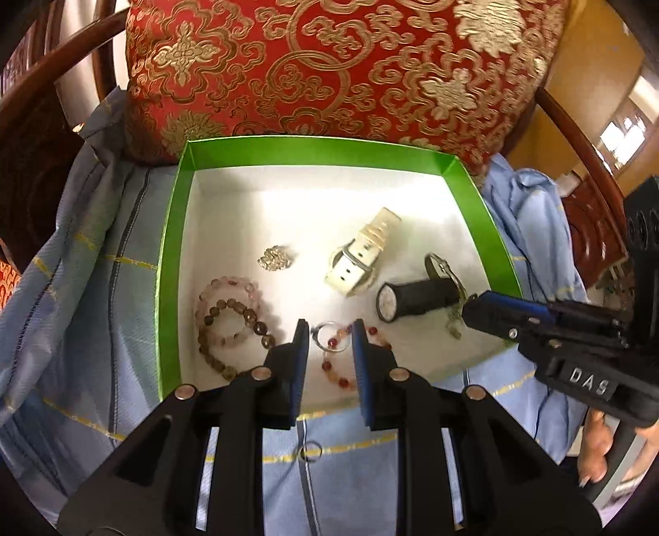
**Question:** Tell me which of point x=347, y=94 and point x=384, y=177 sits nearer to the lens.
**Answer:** point x=347, y=94

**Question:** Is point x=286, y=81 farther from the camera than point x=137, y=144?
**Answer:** No

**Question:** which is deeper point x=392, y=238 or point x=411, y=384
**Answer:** point x=392, y=238

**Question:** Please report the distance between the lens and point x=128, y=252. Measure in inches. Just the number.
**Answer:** 7.1

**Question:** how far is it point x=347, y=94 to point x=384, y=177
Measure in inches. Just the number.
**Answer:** 4.1

